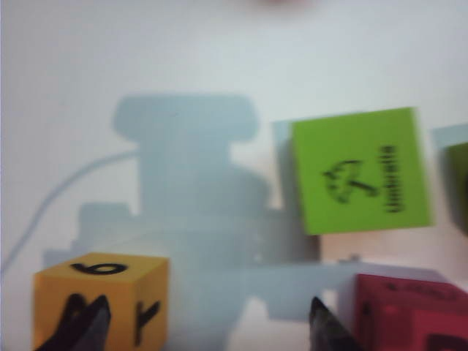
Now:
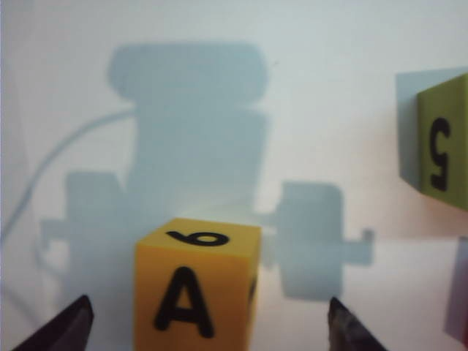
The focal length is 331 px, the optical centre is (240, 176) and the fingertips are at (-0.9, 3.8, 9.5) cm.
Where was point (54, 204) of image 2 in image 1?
out of view
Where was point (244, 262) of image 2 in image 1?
[127, 287]
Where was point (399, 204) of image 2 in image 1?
[283, 232]
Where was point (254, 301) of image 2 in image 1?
[154, 325]
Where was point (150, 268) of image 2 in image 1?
[46, 295]
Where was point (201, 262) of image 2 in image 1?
[90, 289]
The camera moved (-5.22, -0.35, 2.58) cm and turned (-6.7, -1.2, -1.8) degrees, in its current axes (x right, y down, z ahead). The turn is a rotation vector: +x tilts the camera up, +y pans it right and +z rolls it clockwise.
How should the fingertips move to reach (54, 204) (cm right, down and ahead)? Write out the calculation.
Match in image 1: out of view, so can't triangulate
Estimated depth ≈ 20.5 cm
Right of the camera = (x − centre x) × depth / focal length = (54 − 240) × 20.5 / 331 = -11.5 cm
Down from the camera = (y − centre y) × depth / focal length = (204 − 176) × 20.5 / 331 = 1.7 cm
Offset = (right, down, depth) − fingertips = (-11.5, 1.7, 20.5) − (-0.9, 3.8, 9.5) = (-10.6, -2.1, 11.0) cm
Would the fingertips close on that exact spot? no
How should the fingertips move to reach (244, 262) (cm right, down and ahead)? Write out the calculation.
Match in image 1: (127, 287)
Lens distortion: small
Without the rotation = (127, 287) rotated by (6.7, 1.2, 1.8) degrees = (135, 241)
Disparity in x = 135 − 244 = -109 px
Pixels from centre = 135 − 240 = -105 px
Depth = (focal length × move right − pixels from centre × move ahead) / disparity = (331 × (-5.22) − (-105) × 2.58) / (-109) = (-1727.82 − (-270.9)) / (-109) = -1456.92 / (-109) = 13.4 cm
Right of the camera = (x − centre x) × depth / focal length = (244 − 240) × 13.4 / 331 = 0.2 cm
Down from the camera = (y − centre y) × depth / focal length = (262 − 176) × 13.4 / 331 = 3.5 cm
Offset = (right, down, depth) − fingertips = (0.2, 3.5, 13.4) − (-0.9, 3.8, 9.5) = (1.1, -0.3, 3.9) cm
Would the fingertips close on that exact spot? no
